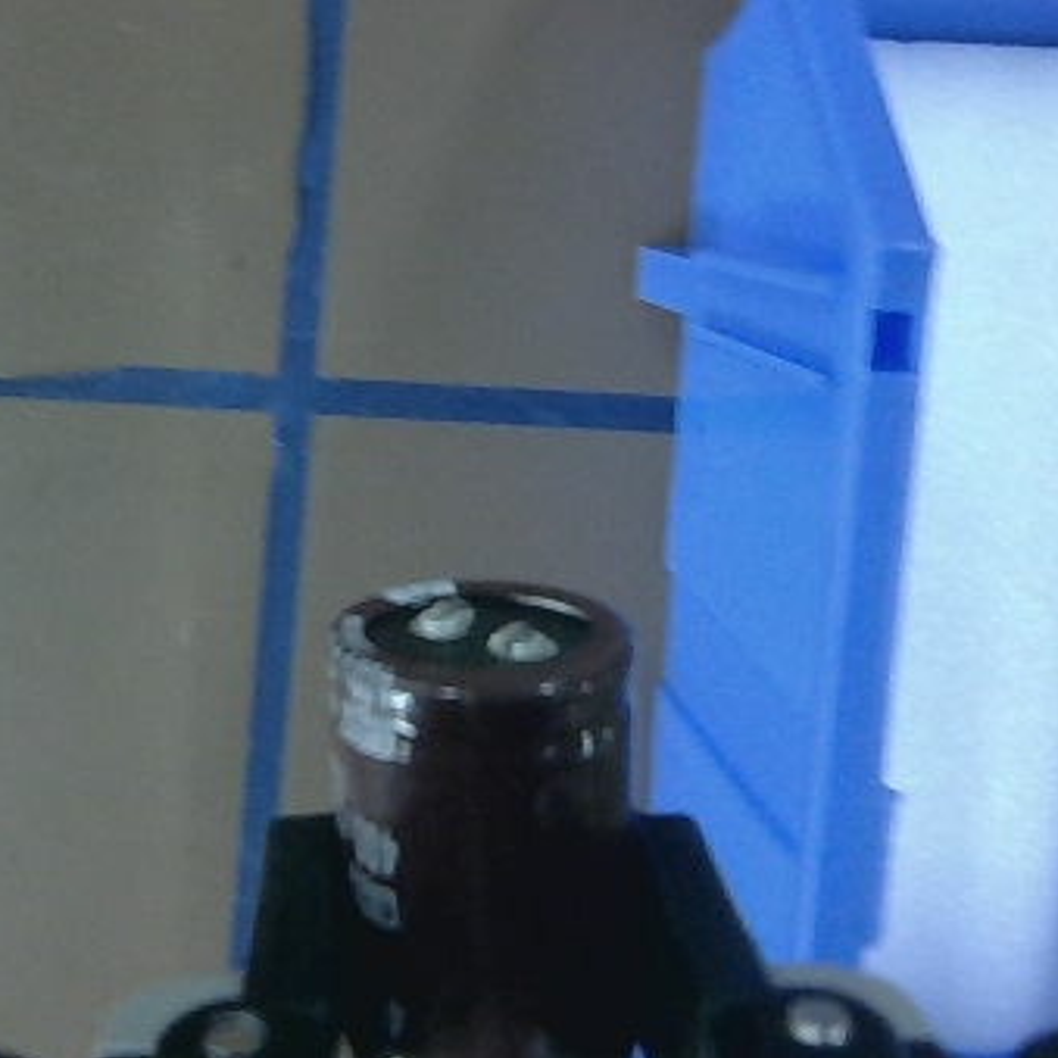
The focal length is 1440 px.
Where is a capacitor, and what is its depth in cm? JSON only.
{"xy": [479, 691], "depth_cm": 13.2}
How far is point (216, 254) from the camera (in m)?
0.361
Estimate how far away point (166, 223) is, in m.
0.359
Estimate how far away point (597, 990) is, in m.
0.132
